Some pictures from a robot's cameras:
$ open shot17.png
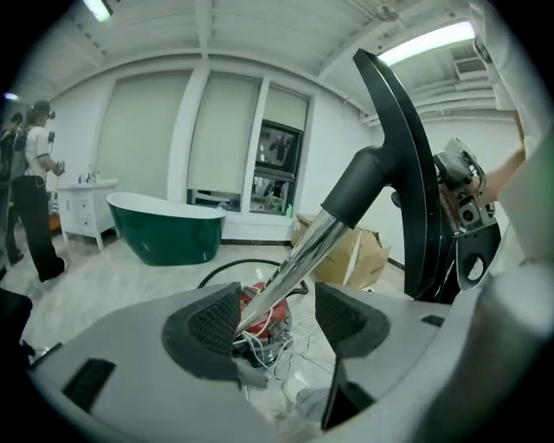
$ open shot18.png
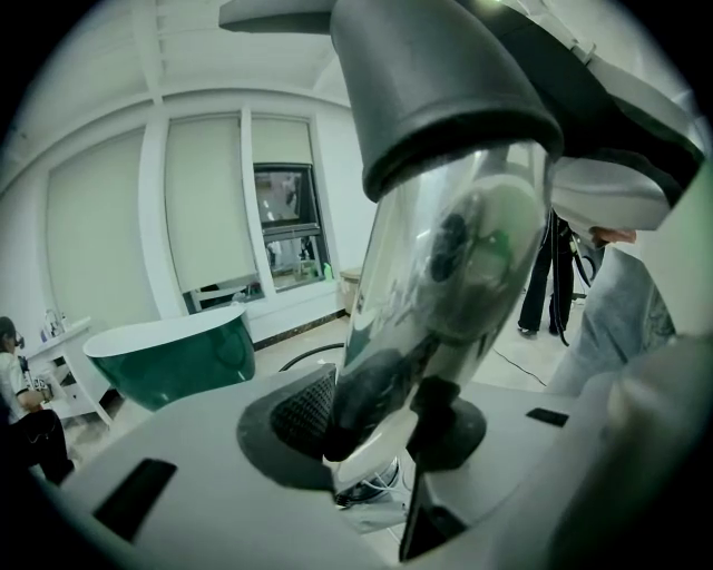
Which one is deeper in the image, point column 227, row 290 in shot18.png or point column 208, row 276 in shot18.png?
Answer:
Point column 227, row 290 in shot18.png
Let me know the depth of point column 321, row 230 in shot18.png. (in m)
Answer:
Around 1.97 m
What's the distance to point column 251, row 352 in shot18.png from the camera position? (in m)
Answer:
Around 1.09 m
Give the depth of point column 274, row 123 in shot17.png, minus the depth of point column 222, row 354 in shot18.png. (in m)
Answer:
0.85 m
